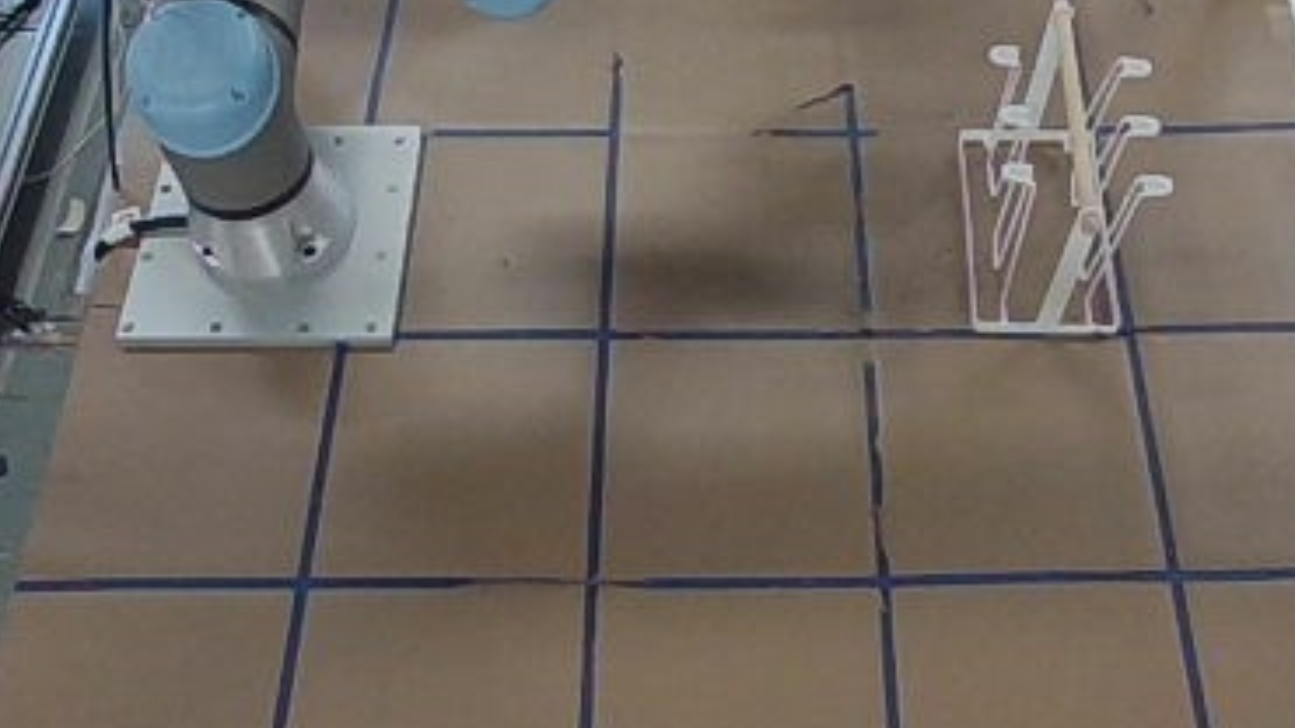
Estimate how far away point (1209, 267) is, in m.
1.207
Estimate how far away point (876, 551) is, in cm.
107.0
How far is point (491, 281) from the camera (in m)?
1.211
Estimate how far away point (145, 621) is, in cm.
104.6
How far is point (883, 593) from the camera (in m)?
1.052
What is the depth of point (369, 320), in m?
1.179
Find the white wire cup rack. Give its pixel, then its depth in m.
(1058, 250), 1.072 m
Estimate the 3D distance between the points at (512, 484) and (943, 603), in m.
0.375
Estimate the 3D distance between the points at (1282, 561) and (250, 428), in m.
0.881
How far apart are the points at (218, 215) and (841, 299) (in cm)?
56.7
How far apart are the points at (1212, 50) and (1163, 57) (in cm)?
5.4
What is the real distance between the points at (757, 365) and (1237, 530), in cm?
42.9
